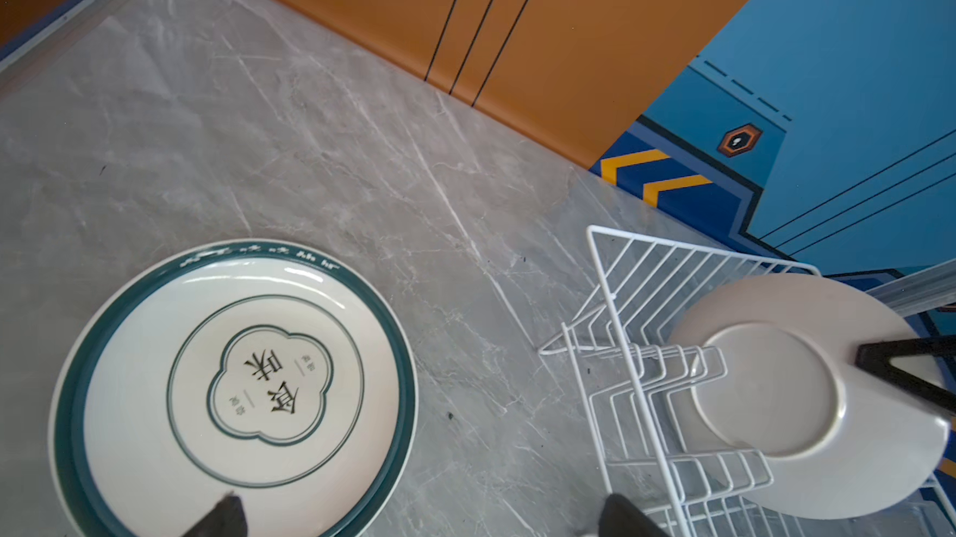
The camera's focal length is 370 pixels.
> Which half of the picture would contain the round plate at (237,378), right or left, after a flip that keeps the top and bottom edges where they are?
right
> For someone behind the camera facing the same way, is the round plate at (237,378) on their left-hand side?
yes
